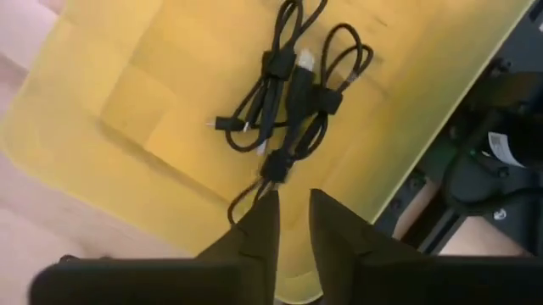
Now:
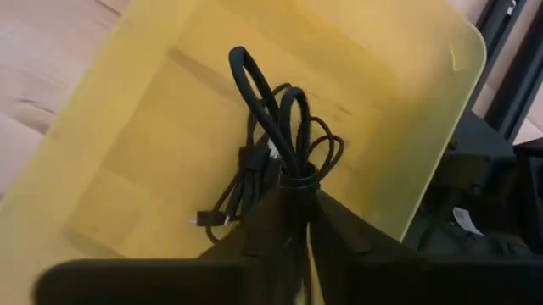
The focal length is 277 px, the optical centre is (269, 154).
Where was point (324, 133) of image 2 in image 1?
[353, 42]
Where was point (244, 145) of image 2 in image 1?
[270, 49]
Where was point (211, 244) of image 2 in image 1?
[232, 149]
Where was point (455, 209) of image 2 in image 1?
[490, 134]
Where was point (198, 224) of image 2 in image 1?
[217, 128]
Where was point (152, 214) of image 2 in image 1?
[176, 115]
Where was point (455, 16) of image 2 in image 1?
out of view
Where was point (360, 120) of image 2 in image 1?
[396, 35]
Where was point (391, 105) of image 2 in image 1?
[436, 19]
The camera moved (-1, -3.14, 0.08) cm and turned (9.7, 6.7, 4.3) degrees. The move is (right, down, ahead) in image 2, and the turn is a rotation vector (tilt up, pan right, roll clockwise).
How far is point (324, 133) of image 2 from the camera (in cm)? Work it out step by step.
Same point in image 1: (353, 42)
Lens distortion: small
With the camera's turn undone = (353, 42) rotated by (-9.7, -6.7, -4.3) degrees = (309, 91)
Shift in y = 91 - 133 = -42 px
Pixels from centre = 91 - 154 = -63 px
Depth = (focal length × move down - pixels from centre × move ahead) / shift = (277 × (-3.14) - (-63) × 0.08) / (-42) = (-869.78 - (-5.04)) / (-42) = -864.74 / (-42) = 20.6 cm
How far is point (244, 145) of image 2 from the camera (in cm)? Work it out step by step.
Same point in image 1: (270, 49)
Lens distortion: small
With the camera's turn undone = (270, 49) rotated by (-9.7, -6.7, -4.3) degrees = (232, 101)
Shift in y = 101 - 145 = -44 px
Pixels from centre = 101 - 154 = -53 px
Depth = (focal length × move down - pixels from centre × move ahead) / shift = (277 × (-3.14) - (-53) × 0.08) / (-44) = (-869.78 - (-4.24)) / (-44) = -865.54 / (-44) = 19.7 cm
